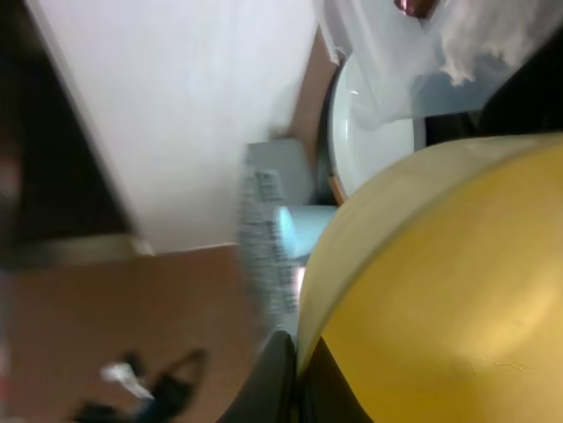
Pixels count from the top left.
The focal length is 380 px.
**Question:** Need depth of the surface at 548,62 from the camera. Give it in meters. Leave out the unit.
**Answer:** 0.183

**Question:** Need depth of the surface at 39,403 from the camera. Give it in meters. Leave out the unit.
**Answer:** 1.077

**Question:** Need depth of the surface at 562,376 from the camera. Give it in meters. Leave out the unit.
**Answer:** 0.123

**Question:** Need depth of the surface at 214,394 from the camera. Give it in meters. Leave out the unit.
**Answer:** 1.128

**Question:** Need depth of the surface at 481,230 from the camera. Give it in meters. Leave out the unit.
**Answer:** 0.121

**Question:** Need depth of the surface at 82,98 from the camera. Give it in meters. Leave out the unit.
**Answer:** 0.628

